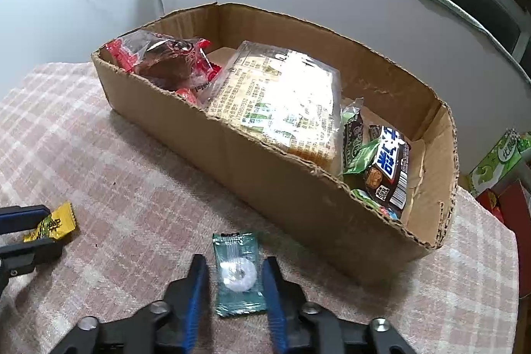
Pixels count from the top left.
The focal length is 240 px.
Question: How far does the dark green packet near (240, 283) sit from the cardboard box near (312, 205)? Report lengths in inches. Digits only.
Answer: 2.1

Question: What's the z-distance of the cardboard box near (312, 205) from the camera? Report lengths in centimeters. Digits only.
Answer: 9.4

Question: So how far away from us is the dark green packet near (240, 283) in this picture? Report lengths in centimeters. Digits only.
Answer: 11.6

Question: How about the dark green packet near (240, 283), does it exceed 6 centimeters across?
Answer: Nope.

